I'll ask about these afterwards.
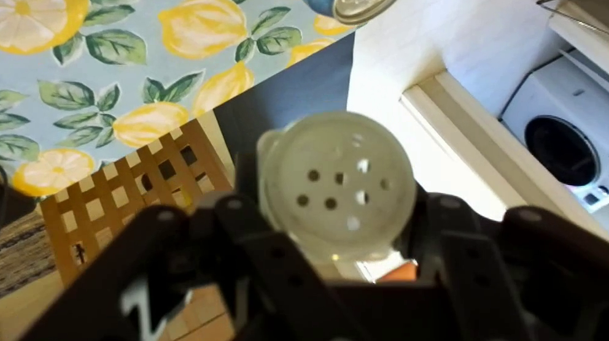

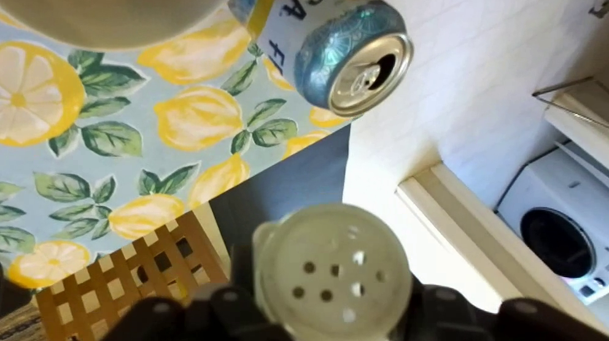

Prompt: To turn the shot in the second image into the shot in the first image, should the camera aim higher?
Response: no

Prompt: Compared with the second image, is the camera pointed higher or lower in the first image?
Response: lower

